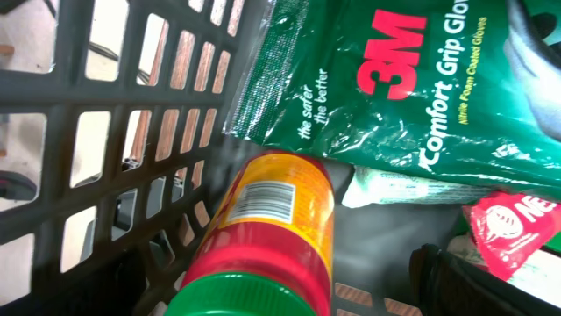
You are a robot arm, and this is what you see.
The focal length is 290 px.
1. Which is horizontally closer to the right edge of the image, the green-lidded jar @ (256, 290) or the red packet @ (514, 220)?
The red packet
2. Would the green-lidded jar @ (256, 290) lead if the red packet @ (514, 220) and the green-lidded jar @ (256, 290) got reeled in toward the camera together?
Yes
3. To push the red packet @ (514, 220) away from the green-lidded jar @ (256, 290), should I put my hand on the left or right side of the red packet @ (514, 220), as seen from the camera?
Left
